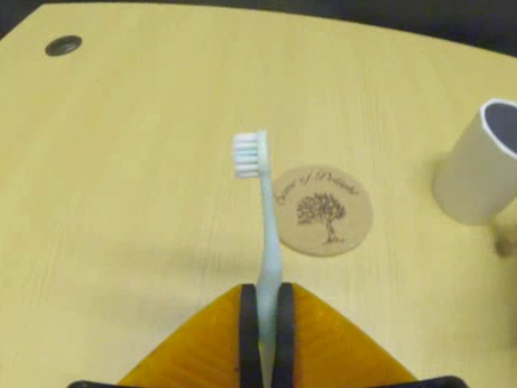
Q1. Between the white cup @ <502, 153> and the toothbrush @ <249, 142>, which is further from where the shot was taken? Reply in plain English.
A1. My answer is the white cup.

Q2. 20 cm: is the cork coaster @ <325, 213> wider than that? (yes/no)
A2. no

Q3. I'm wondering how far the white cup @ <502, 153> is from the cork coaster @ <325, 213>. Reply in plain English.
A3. Roughly 17.2 cm.

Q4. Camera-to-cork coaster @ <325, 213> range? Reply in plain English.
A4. Approximately 33.0 cm.

